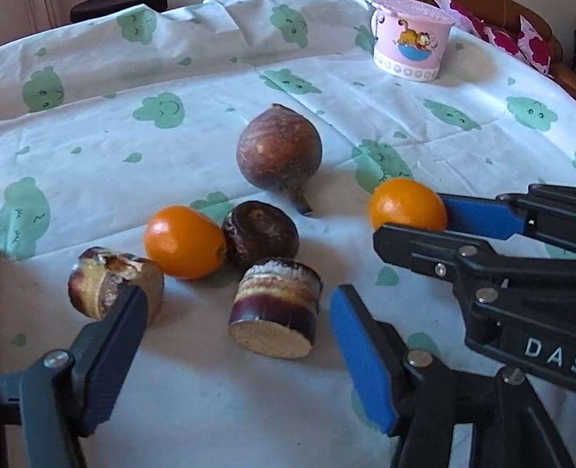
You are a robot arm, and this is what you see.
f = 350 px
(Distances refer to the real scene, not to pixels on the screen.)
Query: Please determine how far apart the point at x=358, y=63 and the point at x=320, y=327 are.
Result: 33.5 centimeters
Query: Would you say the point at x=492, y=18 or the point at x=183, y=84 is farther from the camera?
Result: the point at x=492, y=18
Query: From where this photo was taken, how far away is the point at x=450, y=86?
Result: 35.9 centimeters
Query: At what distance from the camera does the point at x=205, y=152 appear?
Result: 22.3 centimeters
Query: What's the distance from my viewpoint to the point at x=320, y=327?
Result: 14.9 centimeters
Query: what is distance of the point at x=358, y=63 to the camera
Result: 36.9 centimeters
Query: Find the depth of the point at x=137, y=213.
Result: 18.0 centimeters
